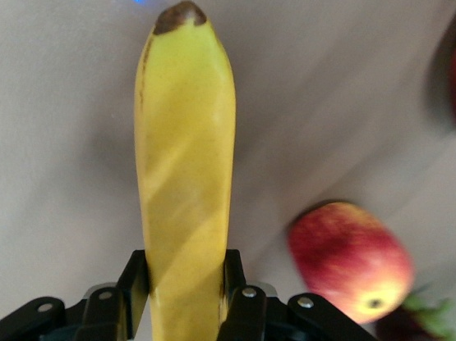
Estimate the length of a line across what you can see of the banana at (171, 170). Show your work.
Actual span ~ 3.9 cm
Opposite edges: (136, 170), (232, 170)
Apparent span = 232 - 136 = 96 px
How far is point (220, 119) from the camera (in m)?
0.115
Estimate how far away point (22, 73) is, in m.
0.158
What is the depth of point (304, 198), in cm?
22.6
